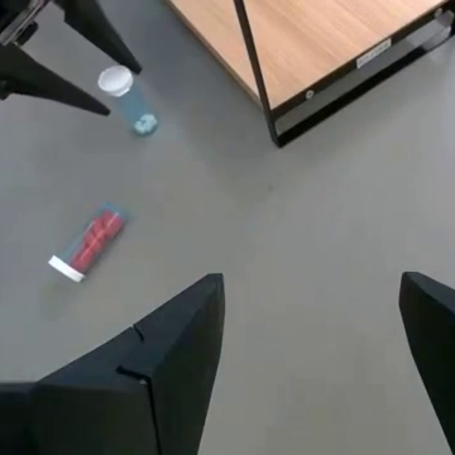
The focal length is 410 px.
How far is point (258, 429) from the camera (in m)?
0.255
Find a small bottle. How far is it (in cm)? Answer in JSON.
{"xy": [115, 81], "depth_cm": 31.6}
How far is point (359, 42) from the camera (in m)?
0.318
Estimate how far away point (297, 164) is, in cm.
33.3
